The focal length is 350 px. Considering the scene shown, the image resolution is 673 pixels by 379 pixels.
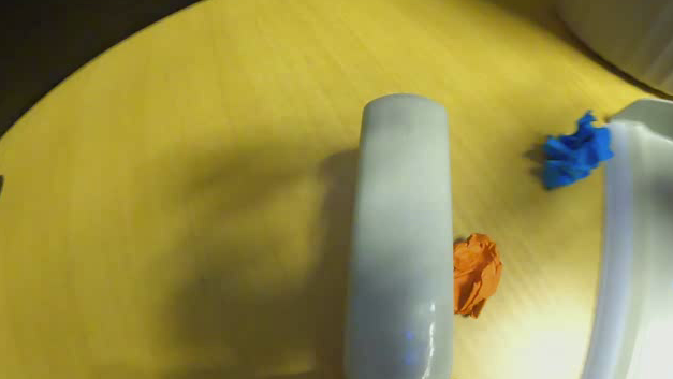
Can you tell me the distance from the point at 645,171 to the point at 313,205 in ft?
0.69

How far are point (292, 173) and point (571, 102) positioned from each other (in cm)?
18.5

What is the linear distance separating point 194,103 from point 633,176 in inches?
11.52

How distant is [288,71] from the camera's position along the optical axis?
0.710 feet

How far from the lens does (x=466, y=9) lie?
0.767 ft

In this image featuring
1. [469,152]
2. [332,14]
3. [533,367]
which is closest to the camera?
[533,367]

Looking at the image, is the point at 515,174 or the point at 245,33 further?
the point at 245,33

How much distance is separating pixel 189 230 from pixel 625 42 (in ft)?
1.07

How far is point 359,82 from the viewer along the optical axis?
0.20m

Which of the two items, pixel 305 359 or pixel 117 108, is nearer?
pixel 305 359

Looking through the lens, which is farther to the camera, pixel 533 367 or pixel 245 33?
pixel 245 33

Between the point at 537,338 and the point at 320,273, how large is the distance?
11.4 centimetres

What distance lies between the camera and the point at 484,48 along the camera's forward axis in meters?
0.21

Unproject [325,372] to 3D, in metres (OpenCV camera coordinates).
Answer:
(-0.008, 0.095, 0.139)

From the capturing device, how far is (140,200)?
192 mm

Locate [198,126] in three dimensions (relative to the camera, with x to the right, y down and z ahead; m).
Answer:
(-0.091, -0.048, 0.208)

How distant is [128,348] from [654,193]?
1.115 ft

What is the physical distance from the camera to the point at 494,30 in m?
0.22

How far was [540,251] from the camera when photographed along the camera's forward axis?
14.8cm

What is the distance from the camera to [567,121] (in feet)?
0.58

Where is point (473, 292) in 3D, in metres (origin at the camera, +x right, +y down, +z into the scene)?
(0.060, 0.051, 0.136)

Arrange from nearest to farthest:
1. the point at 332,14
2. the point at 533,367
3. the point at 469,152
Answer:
the point at 533,367, the point at 469,152, the point at 332,14

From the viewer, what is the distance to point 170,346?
0.505 feet
